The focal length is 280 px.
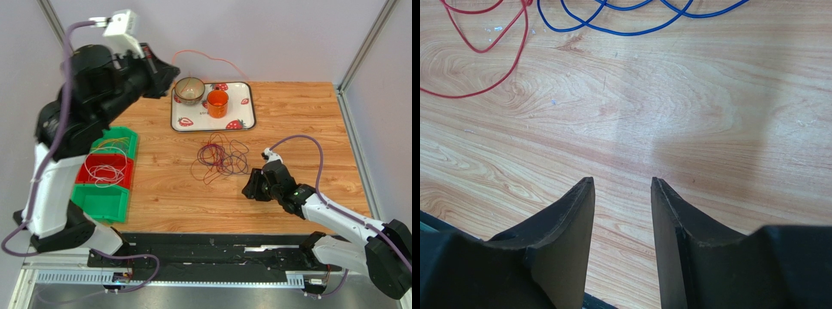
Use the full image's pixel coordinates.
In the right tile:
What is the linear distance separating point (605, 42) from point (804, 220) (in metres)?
0.162

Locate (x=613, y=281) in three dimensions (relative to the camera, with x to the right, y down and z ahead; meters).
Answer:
(-0.010, 0.104, 0.225)

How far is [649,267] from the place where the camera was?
0.207m

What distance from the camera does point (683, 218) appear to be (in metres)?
0.089

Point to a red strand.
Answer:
[448,97]

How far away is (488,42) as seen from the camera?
0.757ft

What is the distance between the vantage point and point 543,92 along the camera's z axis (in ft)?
0.711

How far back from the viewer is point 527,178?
24.3cm

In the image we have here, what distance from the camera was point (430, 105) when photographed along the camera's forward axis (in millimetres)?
284

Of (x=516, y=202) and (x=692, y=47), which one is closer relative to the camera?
(x=692, y=47)

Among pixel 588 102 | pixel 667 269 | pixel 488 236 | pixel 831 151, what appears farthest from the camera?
pixel 488 236

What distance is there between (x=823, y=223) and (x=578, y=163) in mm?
162

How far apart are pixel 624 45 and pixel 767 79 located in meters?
0.089

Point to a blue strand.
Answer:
(641,33)

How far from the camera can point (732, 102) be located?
159mm

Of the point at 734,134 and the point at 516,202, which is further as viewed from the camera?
the point at 516,202

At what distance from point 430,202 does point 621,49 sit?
29.8 cm

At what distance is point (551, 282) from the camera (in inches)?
2.47

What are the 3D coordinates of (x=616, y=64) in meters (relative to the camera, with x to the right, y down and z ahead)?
(-0.007, -0.060, 0.185)
